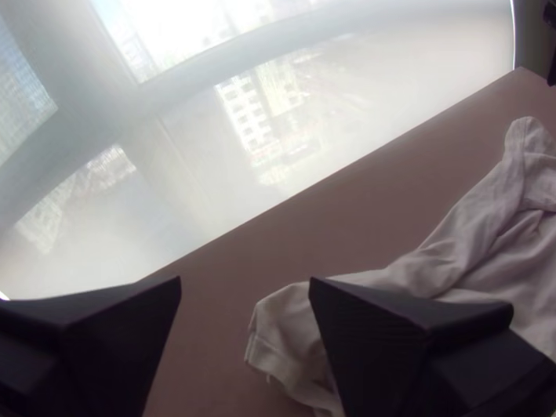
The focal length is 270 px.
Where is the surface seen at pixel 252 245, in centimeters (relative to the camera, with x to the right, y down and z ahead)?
(-3.3, 4.8, 34.2)

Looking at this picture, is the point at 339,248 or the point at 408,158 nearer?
the point at 339,248

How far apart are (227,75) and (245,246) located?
0.25 meters

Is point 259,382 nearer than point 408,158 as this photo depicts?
Yes

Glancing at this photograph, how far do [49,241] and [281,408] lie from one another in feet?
1.58

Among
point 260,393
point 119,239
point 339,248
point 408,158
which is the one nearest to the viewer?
point 260,393

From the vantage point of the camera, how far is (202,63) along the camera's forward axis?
0.33m

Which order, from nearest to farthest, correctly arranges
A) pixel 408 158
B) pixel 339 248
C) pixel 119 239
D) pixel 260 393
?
pixel 260 393 < pixel 339 248 < pixel 408 158 < pixel 119 239

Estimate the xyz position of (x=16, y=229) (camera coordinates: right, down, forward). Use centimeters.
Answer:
(-47.7, 3.6, 32.1)

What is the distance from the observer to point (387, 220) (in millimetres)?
311

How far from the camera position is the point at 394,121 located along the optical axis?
0.52 meters

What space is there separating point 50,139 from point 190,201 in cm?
26.4

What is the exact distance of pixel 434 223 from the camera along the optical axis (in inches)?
11.32

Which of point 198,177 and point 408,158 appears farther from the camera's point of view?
point 198,177

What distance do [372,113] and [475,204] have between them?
0.947 ft

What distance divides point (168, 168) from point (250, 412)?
0.37 m

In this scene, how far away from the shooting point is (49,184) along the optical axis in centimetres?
31.9

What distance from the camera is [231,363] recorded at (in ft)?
0.80

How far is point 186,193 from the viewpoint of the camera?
44.5cm

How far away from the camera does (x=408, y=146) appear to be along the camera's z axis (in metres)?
0.38

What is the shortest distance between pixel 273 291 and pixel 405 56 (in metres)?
0.52

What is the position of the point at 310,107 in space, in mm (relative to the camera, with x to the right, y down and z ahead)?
(59, -175, 449)

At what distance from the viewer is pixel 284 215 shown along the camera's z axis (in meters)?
0.36
